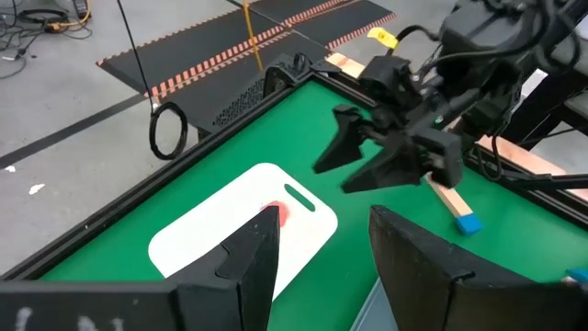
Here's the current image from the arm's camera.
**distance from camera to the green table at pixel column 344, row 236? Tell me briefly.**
About 0.46m from the camera.

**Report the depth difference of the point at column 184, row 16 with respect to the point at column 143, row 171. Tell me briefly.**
About 1.05m further away.

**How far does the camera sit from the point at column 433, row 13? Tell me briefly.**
I'd say 3.63m.

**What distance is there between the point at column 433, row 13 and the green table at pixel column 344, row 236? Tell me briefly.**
Best guess: 4.09m.

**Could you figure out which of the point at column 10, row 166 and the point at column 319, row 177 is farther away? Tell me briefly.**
The point at column 10, row 166 is further.

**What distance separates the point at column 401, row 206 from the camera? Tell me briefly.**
I'd estimate 0.52m.

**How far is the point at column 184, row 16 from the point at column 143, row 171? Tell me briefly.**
~1.70m

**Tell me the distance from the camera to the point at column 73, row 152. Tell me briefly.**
Somewhere near 1.47m.

